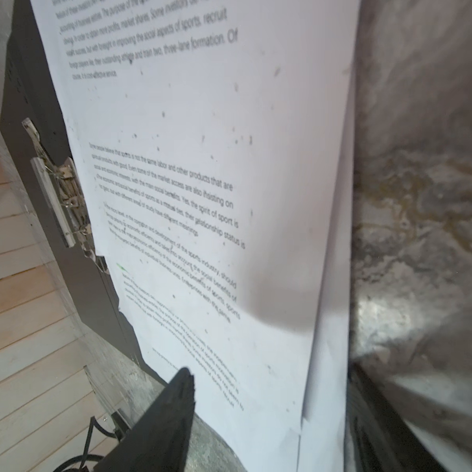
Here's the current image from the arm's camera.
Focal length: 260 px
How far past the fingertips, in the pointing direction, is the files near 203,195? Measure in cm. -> 4 cm
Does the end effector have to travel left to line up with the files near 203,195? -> Yes
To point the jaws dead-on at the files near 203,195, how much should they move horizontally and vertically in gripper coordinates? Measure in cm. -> Left 3 cm, then up 5 cm
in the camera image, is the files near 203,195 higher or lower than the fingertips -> Higher
